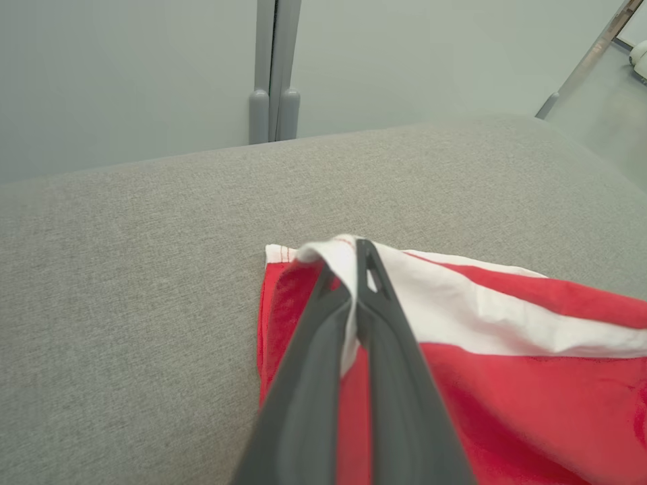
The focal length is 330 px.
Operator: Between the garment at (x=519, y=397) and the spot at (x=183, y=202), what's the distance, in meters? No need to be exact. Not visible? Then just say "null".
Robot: 0.28
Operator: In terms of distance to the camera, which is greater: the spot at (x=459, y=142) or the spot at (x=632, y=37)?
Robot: spot at (x=632, y=37)
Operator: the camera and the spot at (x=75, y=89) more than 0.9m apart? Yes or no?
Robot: No.
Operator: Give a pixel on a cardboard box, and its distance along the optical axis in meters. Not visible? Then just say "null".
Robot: null
